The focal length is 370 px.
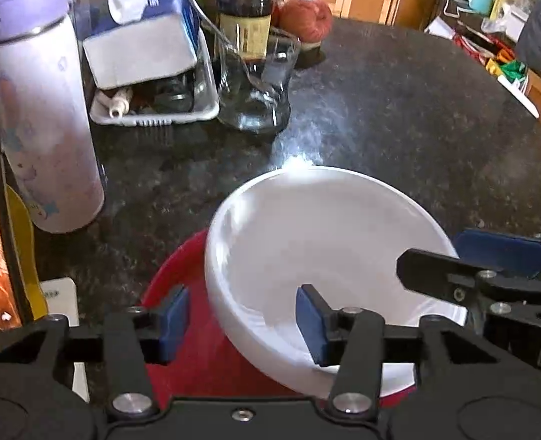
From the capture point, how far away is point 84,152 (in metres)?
0.229

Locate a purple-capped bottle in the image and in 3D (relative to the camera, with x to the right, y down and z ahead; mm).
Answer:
(40,95), at (-129, -70, 174)

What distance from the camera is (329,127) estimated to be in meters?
0.387

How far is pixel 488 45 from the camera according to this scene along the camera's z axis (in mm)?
1737

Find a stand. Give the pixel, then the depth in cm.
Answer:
(25, 247), 13.6 cm

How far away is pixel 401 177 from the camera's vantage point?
1.153 feet

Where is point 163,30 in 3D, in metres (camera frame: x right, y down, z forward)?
(-0.094, -0.170, 0.295)

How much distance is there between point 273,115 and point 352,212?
0.220 metres

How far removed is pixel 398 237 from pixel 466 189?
9.23 inches

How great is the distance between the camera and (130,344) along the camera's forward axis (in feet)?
0.259

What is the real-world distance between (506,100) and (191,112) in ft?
1.818

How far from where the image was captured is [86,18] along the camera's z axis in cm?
27.8

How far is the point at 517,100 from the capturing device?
56.6 cm

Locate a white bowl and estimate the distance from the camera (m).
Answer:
(316, 251), 0.176 m

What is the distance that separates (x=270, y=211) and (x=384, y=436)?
0.386 ft

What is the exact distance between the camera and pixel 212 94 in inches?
13.77

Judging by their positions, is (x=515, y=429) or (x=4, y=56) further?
(x=4, y=56)

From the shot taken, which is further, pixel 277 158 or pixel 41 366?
pixel 277 158

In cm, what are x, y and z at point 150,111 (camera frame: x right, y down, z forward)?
(-11.2, -10.2, 32.9)

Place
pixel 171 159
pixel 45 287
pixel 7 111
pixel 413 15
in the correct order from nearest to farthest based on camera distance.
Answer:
1. pixel 7 111
2. pixel 45 287
3. pixel 171 159
4. pixel 413 15

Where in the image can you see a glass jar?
(255,80)

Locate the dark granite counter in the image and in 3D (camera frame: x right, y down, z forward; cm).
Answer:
[416,120], at (18.3, -12.1, 43.0)

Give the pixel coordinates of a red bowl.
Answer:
(190, 331)
